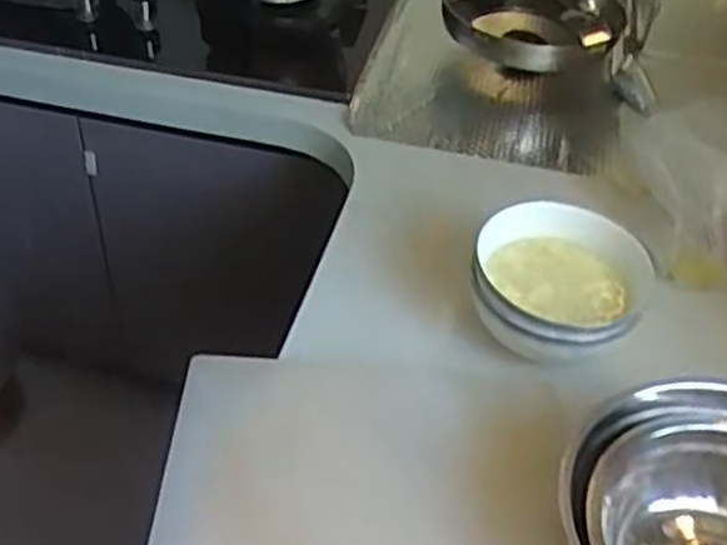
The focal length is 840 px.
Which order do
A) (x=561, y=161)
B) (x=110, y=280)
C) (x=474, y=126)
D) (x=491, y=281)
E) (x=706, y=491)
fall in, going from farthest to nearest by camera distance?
(x=110, y=280) > (x=474, y=126) > (x=561, y=161) > (x=491, y=281) > (x=706, y=491)

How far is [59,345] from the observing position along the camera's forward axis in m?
1.70

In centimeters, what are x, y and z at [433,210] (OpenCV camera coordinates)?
(8.4, -7.5, 104.2)

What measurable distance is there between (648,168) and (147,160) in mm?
751

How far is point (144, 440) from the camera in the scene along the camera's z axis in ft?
5.29

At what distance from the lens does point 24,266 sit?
1.63m

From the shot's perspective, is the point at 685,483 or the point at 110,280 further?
the point at 110,280

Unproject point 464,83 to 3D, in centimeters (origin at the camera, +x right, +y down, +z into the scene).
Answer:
(14.0, -26.6, 120.7)

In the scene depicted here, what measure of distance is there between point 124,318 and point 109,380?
133 mm

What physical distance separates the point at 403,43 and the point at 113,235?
25.28 inches

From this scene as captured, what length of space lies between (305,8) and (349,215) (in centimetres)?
52.7

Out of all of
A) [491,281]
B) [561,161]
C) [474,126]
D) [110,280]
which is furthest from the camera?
[110,280]

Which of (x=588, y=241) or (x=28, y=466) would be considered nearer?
(x=588, y=241)

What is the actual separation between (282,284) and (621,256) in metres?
0.78

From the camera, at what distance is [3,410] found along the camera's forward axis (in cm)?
160.4

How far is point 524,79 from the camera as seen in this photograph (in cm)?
119.8

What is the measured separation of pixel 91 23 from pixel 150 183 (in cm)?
32.5

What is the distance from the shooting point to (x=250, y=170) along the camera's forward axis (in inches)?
49.08

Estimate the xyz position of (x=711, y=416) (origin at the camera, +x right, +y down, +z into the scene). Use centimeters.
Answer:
(25.3, 10.6, 64.6)

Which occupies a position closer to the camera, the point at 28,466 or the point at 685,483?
the point at 685,483

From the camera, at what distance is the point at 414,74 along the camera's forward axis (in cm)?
115.7

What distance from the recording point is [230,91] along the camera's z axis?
118.2cm

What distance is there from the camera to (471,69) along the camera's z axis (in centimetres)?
120.3
